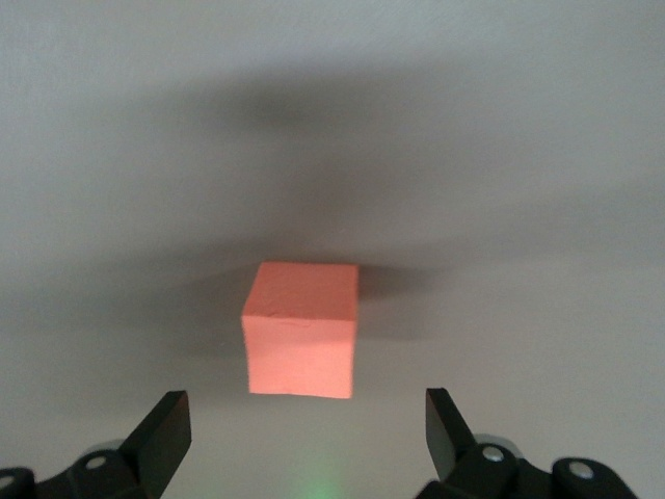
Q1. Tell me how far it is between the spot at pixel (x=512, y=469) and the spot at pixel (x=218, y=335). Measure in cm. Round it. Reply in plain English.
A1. That's roughly 24 cm.

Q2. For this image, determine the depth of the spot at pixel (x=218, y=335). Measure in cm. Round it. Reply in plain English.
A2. The spot at pixel (x=218, y=335) sits about 29 cm away.

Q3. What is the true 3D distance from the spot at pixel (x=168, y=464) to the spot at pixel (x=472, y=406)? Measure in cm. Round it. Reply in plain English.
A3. ~25 cm

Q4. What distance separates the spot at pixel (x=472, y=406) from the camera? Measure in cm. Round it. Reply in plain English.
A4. Looks like 31 cm.

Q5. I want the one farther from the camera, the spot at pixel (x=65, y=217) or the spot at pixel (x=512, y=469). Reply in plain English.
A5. I'd go with the spot at pixel (x=65, y=217).

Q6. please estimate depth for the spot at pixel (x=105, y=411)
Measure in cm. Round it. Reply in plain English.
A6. I'd say 34 cm.

